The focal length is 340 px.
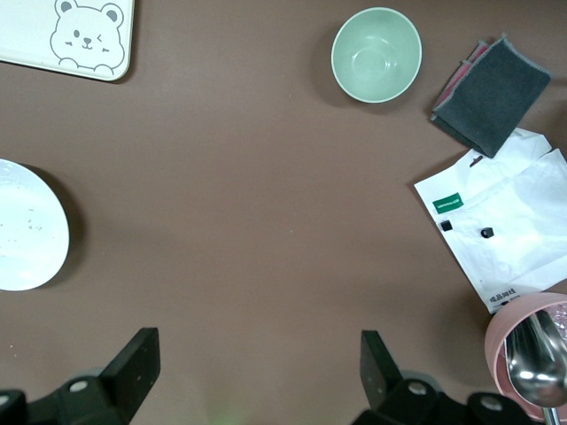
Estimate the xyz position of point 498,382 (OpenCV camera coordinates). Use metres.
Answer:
(0.325, 0.259, 0.520)

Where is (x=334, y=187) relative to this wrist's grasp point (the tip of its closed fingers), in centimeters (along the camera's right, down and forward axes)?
(8.9, -10.3, 38.7)

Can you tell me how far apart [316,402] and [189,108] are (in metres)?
0.57

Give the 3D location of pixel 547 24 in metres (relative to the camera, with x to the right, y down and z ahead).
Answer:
(0.373, -0.271, 0.486)

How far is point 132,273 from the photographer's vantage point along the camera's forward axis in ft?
1.97

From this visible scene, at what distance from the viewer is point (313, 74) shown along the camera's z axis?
0.52 meters

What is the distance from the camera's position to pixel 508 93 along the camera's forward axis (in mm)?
495

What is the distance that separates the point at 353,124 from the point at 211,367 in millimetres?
498

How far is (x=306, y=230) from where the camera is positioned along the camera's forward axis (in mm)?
569

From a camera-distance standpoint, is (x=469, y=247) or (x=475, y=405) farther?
(x=469, y=247)

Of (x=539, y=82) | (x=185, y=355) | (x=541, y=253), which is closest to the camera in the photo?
(x=539, y=82)

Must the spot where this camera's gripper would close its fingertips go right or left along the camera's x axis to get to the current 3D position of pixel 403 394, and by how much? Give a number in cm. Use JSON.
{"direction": "right", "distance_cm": 4.6}

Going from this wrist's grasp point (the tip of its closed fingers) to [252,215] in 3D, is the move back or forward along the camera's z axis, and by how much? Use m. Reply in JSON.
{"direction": "forward", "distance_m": 0.404}

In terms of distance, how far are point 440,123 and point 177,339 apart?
57.6cm

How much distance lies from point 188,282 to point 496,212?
1.715 ft

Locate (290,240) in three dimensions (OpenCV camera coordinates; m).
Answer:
(0.007, 0.044, 0.573)

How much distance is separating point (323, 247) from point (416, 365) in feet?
0.91

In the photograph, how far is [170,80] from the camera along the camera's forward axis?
529 mm

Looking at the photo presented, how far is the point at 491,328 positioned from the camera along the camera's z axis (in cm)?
54.1

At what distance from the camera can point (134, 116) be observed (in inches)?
21.41

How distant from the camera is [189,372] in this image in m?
0.64

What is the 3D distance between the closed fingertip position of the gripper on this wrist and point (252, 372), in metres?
0.52

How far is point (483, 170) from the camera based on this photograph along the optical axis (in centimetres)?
52.6

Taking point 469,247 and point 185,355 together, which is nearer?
point 469,247

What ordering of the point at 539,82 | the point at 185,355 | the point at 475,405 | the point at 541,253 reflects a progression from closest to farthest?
1. the point at 475,405
2. the point at 539,82
3. the point at 541,253
4. the point at 185,355

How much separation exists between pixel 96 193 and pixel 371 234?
1.527 feet

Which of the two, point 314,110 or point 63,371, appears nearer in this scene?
point 314,110
